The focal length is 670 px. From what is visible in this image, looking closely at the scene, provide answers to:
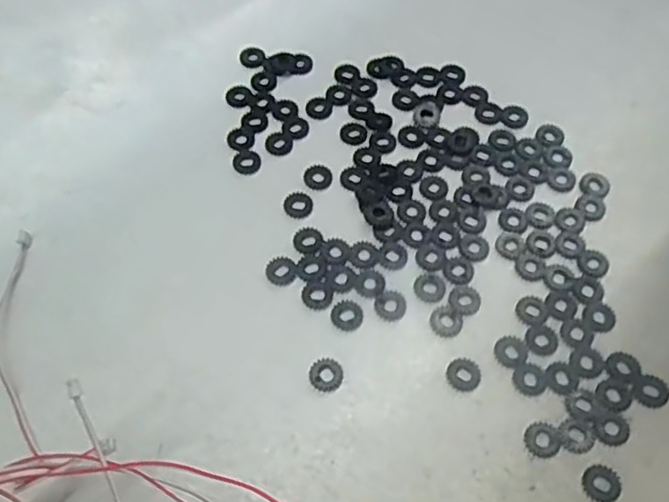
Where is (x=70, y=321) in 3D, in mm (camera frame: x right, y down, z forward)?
(-89, 24, 224)

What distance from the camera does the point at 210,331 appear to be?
0.725 feet

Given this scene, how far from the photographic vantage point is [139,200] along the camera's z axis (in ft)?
0.81

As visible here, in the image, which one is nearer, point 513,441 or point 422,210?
point 513,441

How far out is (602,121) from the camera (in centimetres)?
26.4

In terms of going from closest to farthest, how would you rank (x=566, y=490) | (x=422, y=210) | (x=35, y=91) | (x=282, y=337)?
(x=566, y=490), (x=282, y=337), (x=422, y=210), (x=35, y=91)

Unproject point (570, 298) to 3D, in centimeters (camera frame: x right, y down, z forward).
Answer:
(8.1, 1.6, 22.7)

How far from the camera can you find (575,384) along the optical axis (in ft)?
0.70

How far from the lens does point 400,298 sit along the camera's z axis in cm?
22.8

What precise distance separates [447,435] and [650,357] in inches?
2.82

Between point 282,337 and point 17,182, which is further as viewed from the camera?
point 17,182

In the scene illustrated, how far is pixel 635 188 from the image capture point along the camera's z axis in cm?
24.7

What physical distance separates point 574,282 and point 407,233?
2.36 inches

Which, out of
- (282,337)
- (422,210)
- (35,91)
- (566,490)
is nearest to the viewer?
(566,490)

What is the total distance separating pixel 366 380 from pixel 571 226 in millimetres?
95

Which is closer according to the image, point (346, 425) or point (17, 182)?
point (346, 425)

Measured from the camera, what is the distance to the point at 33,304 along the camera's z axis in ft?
0.74

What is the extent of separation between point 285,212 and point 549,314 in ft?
0.33

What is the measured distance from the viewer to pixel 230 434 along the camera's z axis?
205 mm

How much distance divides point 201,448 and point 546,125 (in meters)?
0.17

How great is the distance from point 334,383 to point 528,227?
9.1 cm

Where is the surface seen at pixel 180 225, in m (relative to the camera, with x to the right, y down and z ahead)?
(-0.056, -0.009, 0.242)

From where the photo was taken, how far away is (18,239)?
23.5 centimetres
